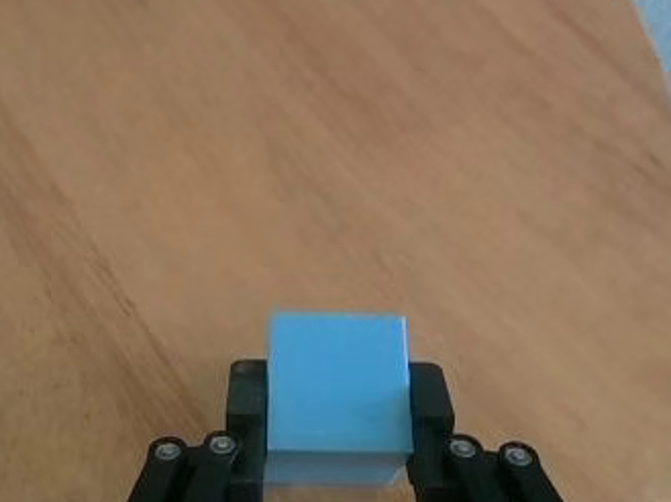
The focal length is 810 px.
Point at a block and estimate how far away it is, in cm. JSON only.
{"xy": [341, 364], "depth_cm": 16.6}
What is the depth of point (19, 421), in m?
0.190
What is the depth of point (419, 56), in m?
0.259
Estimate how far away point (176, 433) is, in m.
0.190
